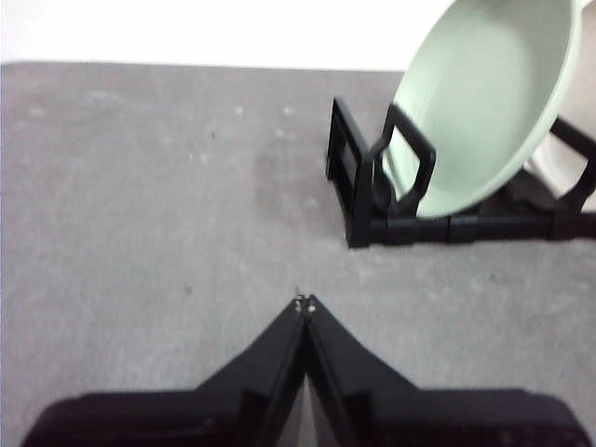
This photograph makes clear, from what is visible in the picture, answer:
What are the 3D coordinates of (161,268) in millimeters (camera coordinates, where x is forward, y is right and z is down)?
(297, -100, 31)

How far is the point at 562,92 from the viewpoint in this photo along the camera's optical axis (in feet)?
0.806

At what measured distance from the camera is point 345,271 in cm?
30.7

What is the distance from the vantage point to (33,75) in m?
0.600

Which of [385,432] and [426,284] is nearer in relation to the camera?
[385,432]

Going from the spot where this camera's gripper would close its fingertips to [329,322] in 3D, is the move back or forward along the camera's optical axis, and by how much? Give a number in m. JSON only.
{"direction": "back", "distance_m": 0.024}

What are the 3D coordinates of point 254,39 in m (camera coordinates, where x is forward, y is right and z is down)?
(0.667, -0.079, -0.290)

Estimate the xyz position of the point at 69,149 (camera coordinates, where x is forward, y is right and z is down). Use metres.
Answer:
(0.429, -0.238, -0.075)

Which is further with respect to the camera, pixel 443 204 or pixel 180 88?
pixel 180 88

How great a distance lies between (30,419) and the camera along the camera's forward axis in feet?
0.678

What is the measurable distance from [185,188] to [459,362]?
0.265 metres

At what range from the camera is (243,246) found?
0.323m

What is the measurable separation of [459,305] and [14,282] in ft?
0.967

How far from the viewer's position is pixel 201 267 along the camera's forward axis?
300 mm

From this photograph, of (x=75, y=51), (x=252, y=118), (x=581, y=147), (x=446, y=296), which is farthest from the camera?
(x=75, y=51)

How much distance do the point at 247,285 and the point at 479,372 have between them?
15.2cm

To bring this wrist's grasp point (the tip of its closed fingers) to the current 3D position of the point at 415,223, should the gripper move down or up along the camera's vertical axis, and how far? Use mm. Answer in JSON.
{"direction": "up", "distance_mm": 28}

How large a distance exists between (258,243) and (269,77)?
0.406m

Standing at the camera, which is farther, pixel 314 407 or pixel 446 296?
pixel 446 296

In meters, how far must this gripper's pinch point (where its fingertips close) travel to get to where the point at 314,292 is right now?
0.156

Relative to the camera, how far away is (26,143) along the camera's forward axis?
1.423 ft

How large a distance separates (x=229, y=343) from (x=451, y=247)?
191 millimetres

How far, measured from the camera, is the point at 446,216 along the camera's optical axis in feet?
1.100

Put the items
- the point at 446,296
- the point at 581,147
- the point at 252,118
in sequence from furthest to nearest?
the point at 252,118, the point at 581,147, the point at 446,296

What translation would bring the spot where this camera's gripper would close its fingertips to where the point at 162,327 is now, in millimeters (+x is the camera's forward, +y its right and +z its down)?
(123, -86, 36)

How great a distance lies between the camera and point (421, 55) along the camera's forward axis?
40.3 centimetres

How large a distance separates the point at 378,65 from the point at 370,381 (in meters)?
0.719
